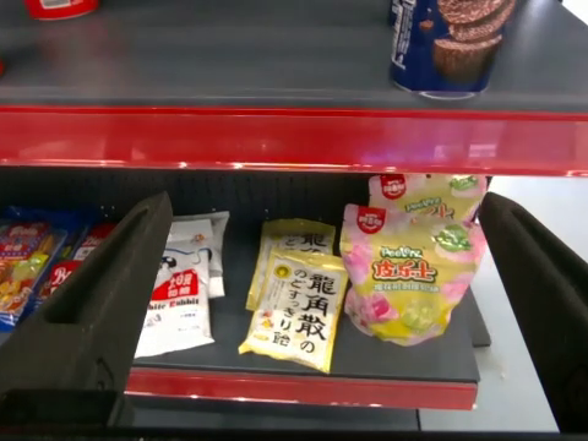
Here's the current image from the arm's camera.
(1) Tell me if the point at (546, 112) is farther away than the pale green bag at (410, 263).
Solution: No.
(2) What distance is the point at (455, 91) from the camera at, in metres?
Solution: 0.251m.
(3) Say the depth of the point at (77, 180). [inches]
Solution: 28.6in.
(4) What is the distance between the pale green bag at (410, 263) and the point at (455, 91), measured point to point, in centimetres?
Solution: 30.0cm.
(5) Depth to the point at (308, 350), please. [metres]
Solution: 0.570m.
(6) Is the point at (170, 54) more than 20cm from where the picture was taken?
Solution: Yes.
